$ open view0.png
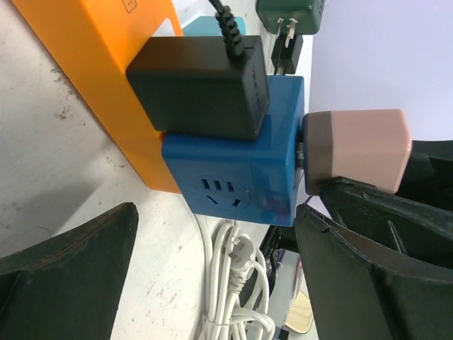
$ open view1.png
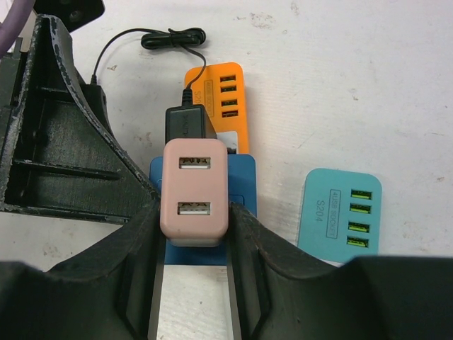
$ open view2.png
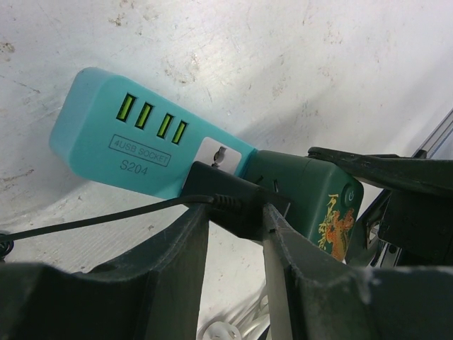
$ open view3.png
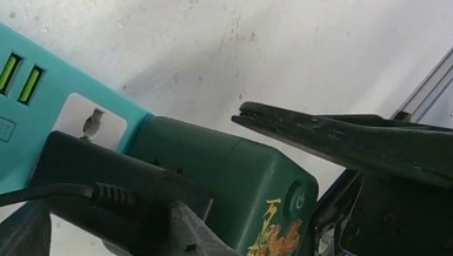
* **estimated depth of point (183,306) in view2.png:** 9.0 cm
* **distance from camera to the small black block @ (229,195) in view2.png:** 15.7 cm
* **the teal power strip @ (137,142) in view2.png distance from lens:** 14.8 cm
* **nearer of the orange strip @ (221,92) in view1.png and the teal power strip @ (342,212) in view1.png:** the teal power strip
